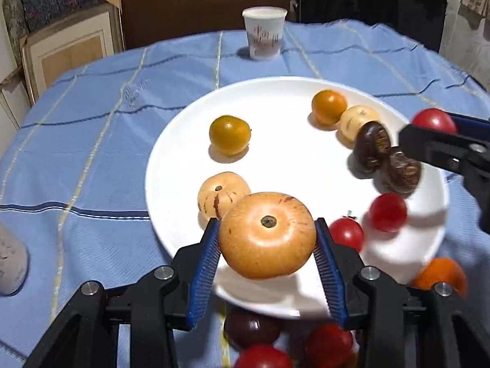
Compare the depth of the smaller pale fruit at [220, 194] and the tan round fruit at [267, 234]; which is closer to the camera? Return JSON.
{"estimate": "tan round fruit"}
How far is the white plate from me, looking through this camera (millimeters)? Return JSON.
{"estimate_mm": 291}
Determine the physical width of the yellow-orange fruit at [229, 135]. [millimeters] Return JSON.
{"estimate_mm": 38}
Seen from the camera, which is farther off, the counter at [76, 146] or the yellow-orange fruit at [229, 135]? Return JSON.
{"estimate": "counter"}
